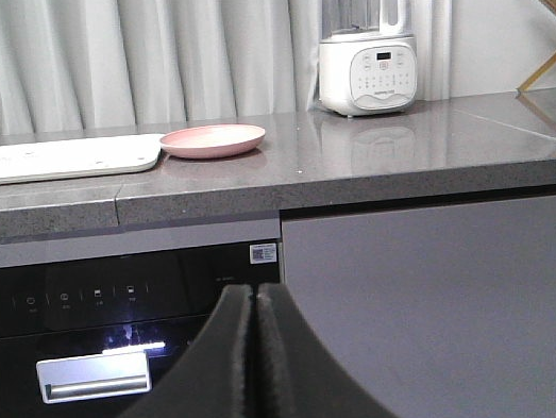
Query: What's the depth of pixel (376, 49) in this frame?
Options: 4.29 m | 1.11 m | 2.18 m
Result: 1.11 m
Query: What's the depth of pixel (512, 65) in this frame?
Options: 1.35 m | 0.37 m | 0.20 m | 0.71 m
Result: 1.35 m
Query: What's the depth of pixel (267, 18) in this frame?
Options: 2.15 m | 1.26 m | 0.74 m
Result: 1.26 m
Query: What's the depth of pixel (260, 72) in this frame?
Options: 1.32 m | 4.11 m | 2.33 m | 0.75 m
Result: 1.32 m
